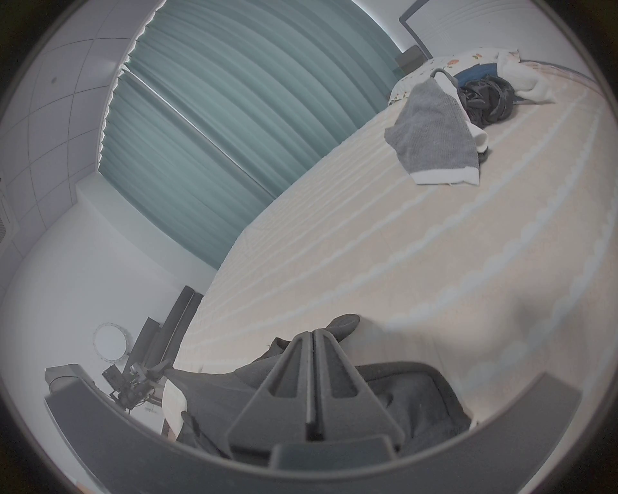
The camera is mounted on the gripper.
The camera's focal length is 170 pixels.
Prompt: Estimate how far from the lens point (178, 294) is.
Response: 1.93 m.

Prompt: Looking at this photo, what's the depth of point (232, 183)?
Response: 1.53 m.

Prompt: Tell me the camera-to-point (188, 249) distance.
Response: 2.15 m.

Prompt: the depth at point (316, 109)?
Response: 1.09 m.

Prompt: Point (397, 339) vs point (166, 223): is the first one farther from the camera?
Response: No.

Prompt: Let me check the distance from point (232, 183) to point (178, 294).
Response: 1.73 m.

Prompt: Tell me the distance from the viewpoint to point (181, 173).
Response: 1.45 m.

